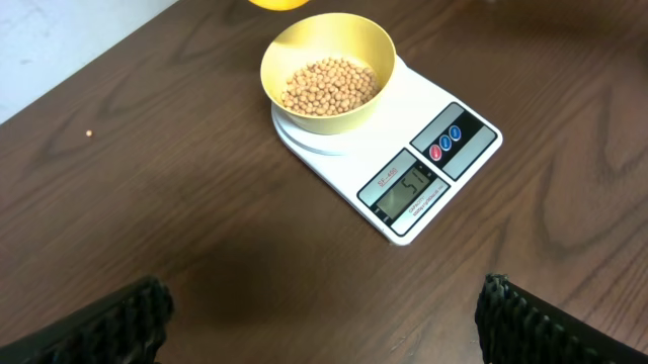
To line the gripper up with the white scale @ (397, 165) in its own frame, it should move 6.6 centimeters to the right and 4.7 centimeters down.
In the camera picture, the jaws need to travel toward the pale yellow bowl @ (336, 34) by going up.
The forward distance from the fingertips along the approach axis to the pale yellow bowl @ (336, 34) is 28.1 centimeters.
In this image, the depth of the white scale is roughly 30.3 centimeters.
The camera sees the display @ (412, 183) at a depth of 29.7 centimeters.
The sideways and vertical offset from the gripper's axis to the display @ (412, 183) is 7.8 centimeters to the right and 5.9 centimeters down.
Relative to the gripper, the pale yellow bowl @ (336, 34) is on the right.
